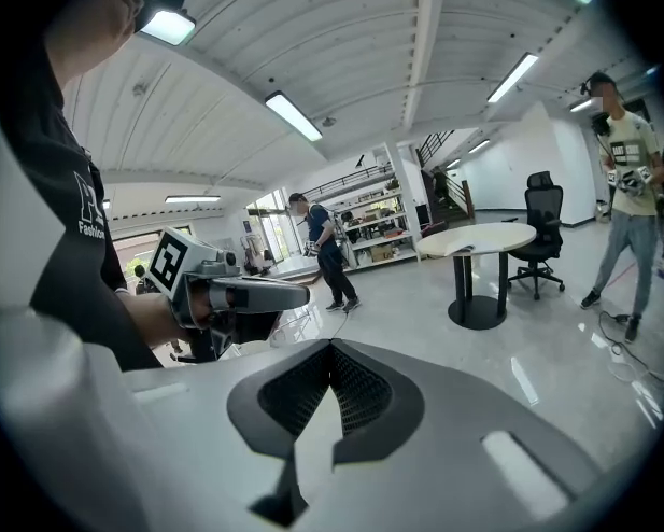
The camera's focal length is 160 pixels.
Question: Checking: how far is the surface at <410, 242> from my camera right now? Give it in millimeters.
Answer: about 3441 mm

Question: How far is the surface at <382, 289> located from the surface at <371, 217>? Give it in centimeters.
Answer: about 152.3 cm

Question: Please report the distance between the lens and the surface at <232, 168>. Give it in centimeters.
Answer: about 262.9 cm

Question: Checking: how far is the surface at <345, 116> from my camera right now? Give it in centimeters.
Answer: about 213.7 cm

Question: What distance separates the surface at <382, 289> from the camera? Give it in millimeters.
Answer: about 2402 mm

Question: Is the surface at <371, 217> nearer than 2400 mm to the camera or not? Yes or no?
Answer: no

